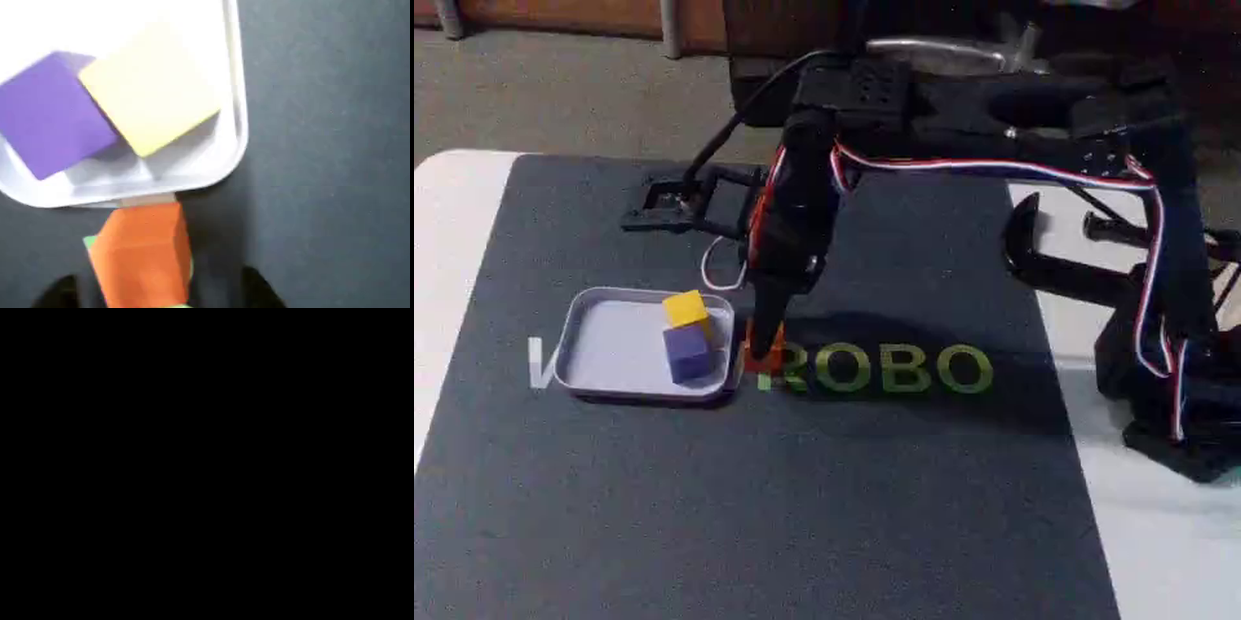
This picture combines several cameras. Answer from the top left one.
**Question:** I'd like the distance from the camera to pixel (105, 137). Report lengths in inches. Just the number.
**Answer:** 4.0

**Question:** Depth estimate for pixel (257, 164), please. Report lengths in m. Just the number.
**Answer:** 0.156

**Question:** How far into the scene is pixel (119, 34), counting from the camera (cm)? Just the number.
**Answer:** 14.2

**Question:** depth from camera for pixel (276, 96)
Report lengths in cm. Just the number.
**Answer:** 14.5

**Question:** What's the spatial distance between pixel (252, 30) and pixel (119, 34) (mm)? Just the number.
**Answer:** 67

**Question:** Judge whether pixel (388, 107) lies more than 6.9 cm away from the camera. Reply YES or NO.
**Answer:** YES

